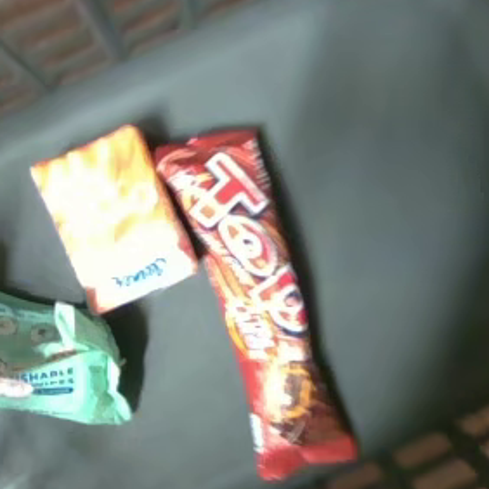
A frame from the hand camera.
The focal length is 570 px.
Relative to the camera, where is the orange packet? Axes are x right, y down, z forward; units are centimeters.
Answer:
-4.6, 0.6, 25.6
